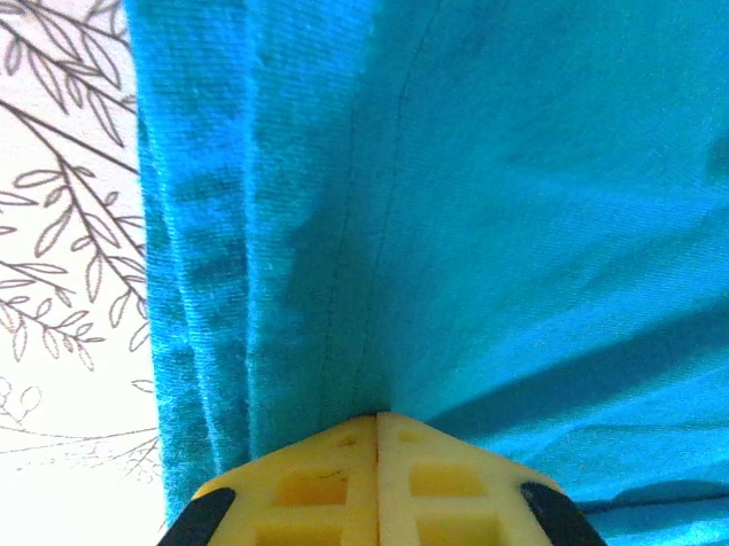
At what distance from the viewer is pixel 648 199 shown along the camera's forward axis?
86mm

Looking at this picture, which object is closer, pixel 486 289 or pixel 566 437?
pixel 486 289

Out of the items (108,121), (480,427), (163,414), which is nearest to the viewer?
(108,121)

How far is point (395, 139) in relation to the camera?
67 mm

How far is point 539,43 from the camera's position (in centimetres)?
6.6

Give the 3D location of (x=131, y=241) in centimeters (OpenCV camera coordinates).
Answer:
(-3.4, -0.5, 6.6)

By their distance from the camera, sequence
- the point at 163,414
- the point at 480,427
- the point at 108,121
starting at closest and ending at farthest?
the point at 108,121, the point at 163,414, the point at 480,427

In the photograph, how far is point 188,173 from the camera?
0.201ft

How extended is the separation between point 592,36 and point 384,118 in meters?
0.035

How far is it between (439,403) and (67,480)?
0.071 m

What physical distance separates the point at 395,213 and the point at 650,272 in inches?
2.46

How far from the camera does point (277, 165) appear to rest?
6.3 centimetres

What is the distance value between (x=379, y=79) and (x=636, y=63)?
0.044m

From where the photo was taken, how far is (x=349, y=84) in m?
0.061

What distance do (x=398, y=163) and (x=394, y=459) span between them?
4.7 cm

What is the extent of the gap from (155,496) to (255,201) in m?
0.063

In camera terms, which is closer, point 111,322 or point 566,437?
point 111,322

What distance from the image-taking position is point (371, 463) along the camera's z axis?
0.230 feet

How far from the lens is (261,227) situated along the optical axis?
66mm

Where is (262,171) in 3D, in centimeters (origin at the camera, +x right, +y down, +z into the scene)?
(-1.4, -1.4, 6.3)

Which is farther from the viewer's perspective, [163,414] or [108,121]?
[163,414]

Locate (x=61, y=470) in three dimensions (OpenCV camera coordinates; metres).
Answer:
(-0.053, 0.035, 0.078)

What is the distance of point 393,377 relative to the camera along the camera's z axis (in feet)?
0.281
